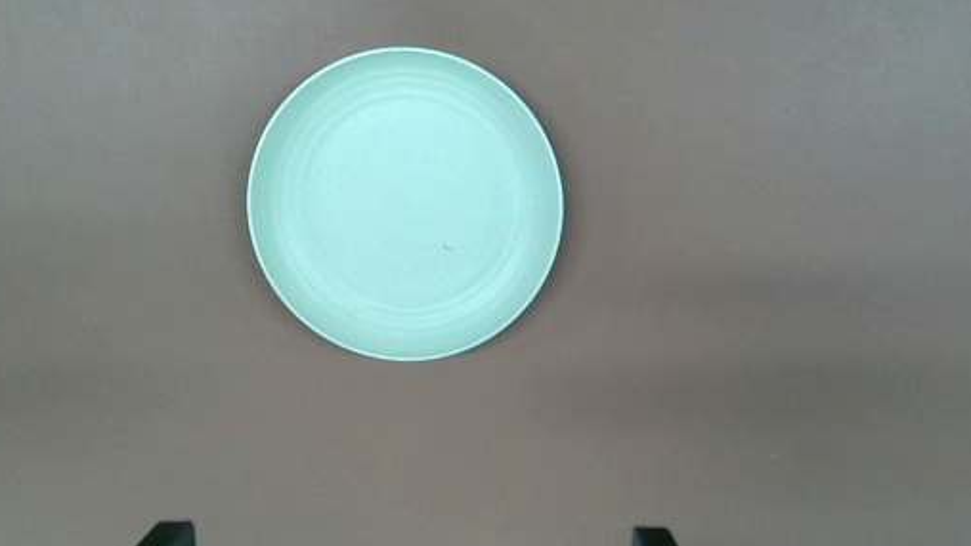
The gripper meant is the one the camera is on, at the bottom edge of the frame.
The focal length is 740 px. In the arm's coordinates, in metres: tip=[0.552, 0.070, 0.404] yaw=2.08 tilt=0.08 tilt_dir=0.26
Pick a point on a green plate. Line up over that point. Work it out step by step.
Green plate: pixel (408, 184)
Spot straight below the gripper: (459, 252)
Gap right in the picture ≈ -0.037 m
Gap up in the picture ≈ 0.052 m
Picture right, in the arm's axes = (cos(yaw), sin(yaw)) = (cos(2.08), sin(2.08)) = (-0.487, 0.873)
Picture up, in the arm's axes = (-sin(yaw), cos(yaw)) = (-0.873, -0.487)
Move = gap right · picture right + gap up · picture up = -0.037 · (-0.487, 0.873) + 0.052 · (-0.873, -0.487) = (-0.027, -0.058) m
Goal = tip + move = (0.552, 0.070) + (-0.027, -0.058) = (0.525, 0.012) m
Length of the move = √((-0.027)² + (-0.058)²) = 0.064 m
Lined up before moving (within 0.02 m)? 0.064 ≥ 0.02, so no
